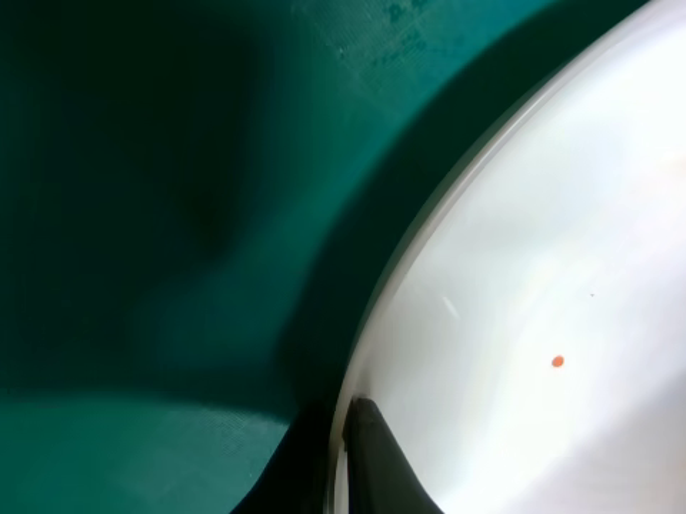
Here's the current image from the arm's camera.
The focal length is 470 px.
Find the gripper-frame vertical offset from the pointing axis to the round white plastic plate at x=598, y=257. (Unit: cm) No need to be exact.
up by 3 cm

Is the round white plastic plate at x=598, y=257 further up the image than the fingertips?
yes

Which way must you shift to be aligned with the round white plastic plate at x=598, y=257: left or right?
right

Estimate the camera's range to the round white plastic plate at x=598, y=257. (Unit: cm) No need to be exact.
9 cm

